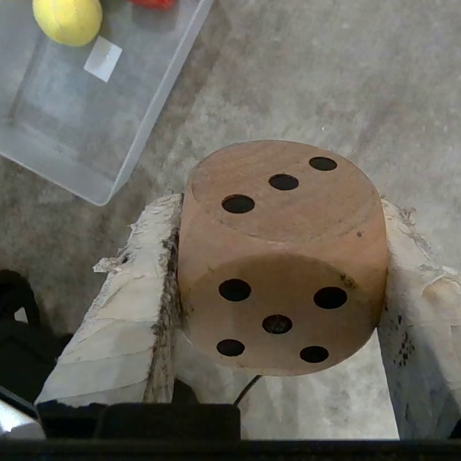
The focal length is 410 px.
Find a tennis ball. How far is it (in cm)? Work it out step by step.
Position in the image: (79, 21)
Edges: (38, 23), (100, 23)
Apparent span = 100 − 38 = 62 px
Physical span ≈ 6.1 cm
Depth = focal length × physical span / apparent span = 410 × 6.1 / 62 = 40.3 cm
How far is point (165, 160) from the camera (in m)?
0.502
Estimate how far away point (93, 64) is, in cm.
48.2
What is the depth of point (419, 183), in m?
0.485
